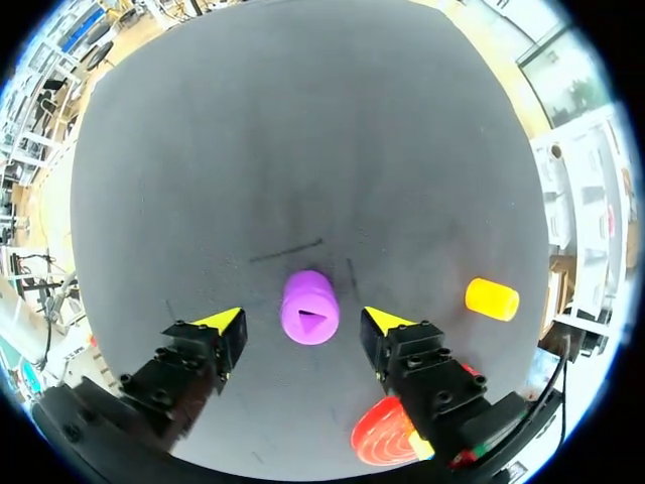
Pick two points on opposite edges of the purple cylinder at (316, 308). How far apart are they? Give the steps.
Real size ≈ 2.9 cm
Edges: (280, 308), (339, 308)
Size in pixels = 339 − 280 = 59 px
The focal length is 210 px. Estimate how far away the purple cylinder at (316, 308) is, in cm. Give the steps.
Distance from the camera = focal length × real size / size in pixels = 210 × 2.9 / 59 = 10.3 cm
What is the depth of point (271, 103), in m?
0.151
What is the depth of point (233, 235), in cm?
15.2
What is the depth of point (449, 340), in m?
0.156
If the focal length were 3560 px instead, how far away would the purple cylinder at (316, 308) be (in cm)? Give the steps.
Distance from the camera = focal length × real size / size in pixels = 3560 × 2.9 / 59 = 175.0 cm
